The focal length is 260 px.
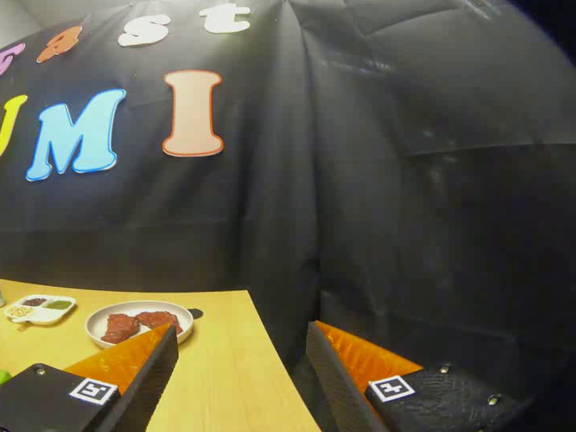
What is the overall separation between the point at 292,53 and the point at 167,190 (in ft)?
2.133

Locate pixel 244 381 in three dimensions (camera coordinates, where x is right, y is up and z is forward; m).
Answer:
(-0.043, -0.236, 0.261)

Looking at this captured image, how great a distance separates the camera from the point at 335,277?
2.195 feet

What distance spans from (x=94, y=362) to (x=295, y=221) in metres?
0.635

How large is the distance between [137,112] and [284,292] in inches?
28.55

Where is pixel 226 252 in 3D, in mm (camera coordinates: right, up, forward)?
(-162, -111, 678)

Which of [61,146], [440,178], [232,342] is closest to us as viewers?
[232,342]

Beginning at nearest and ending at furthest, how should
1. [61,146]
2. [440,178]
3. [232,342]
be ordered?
1. [232,342]
2. [440,178]
3. [61,146]

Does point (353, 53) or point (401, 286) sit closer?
point (401, 286)

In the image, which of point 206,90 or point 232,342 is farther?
point 206,90

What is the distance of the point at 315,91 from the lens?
0.715 m

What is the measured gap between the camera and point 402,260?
0.533 meters

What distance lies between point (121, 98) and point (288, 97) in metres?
0.505

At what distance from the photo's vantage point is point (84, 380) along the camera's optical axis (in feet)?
0.167

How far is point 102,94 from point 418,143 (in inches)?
34.86

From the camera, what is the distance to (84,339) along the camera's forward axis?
0.972 ft

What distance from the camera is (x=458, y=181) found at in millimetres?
440

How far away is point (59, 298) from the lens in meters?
0.397

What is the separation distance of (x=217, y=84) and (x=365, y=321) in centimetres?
85.2

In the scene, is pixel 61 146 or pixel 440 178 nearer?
pixel 440 178

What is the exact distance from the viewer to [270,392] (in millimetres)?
240

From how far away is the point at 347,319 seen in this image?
628 mm

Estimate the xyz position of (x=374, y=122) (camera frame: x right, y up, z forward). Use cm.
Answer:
(22.4, 26.3, 58.9)
